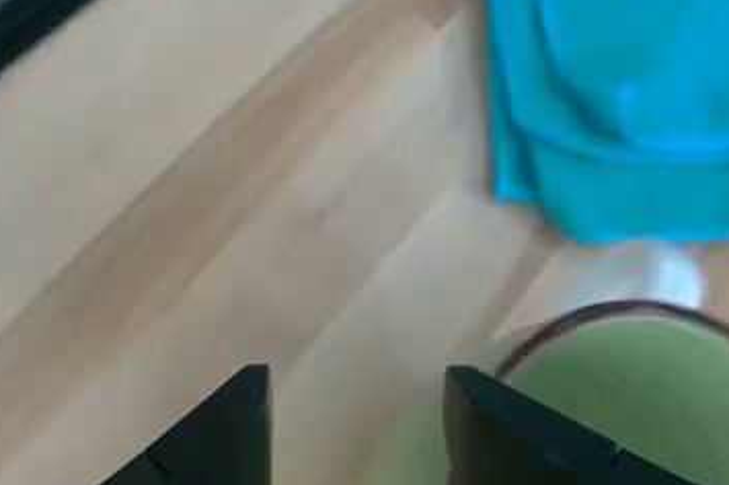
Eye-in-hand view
Prompt: Please give the horizontal and the vertical move that line up the jaws with the teal cloth seen at (x=676, y=109).
Response: Right 132 mm; up 27 mm

Prompt: Looking down the gripper's axis, how far ahead of the tips is the teal cloth seen at (x=676, y=109)?
Response: 172 mm

